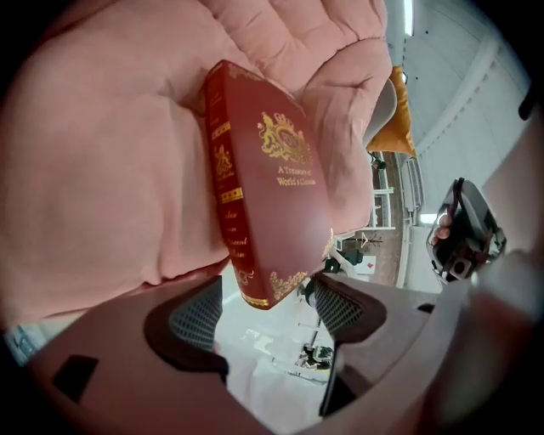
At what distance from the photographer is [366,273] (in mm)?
3030

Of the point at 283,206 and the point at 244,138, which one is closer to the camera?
the point at 244,138

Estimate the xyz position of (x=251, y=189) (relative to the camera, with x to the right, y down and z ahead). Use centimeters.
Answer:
(-1.5, -2.0, 9.7)

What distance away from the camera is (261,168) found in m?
0.10

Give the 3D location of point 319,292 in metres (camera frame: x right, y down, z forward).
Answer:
(0.032, 0.052, 0.075)

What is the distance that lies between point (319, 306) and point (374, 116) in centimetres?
55.3

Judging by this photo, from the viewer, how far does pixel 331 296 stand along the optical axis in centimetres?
6.3

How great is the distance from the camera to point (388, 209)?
8.804 feet

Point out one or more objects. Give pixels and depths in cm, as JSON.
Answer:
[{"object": "book", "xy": [263, 179], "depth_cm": 10.6}]

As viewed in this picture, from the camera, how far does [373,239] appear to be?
10.167ft

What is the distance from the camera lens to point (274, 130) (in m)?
0.12

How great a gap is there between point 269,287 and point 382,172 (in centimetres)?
433.7

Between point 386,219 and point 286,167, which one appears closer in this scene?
point 286,167

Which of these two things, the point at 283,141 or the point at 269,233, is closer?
the point at 269,233

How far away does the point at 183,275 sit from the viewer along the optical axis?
105mm

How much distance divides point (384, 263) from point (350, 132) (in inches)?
172.87

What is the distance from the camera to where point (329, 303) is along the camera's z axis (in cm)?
6.5

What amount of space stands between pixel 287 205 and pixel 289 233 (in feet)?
0.09
